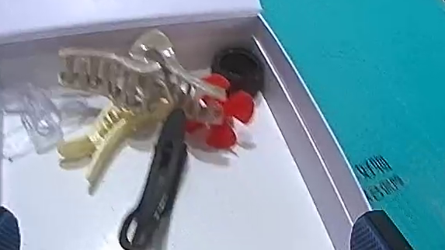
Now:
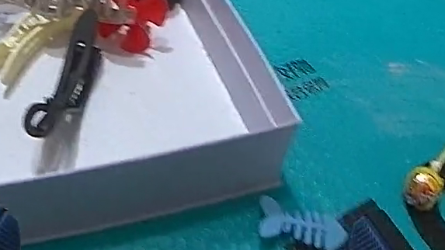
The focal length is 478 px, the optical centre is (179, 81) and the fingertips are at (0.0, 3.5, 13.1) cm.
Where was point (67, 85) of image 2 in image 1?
[156, 189]
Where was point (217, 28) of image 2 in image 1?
[301, 126]
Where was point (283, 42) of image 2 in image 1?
[361, 136]
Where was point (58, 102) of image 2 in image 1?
[149, 209]
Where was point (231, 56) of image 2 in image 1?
[317, 162]
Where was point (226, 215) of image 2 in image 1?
out of view
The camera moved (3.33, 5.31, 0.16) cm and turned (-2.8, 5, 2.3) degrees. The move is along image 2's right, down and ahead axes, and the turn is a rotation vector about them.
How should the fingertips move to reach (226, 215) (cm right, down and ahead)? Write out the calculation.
Match in image 1: out of view, so can't triangulate
Depth by eye: about 26.4 cm
Right of the camera: about 2.7 cm
Down from the camera: about 7.7 cm
Offset = (right, down, depth) - fingertips = (2.7, 7.7, 26.4) - (0.0, 3.5, 13.1) = (2.7, 4.2, 13.3) cm
Is that point where the fingertips would close? no
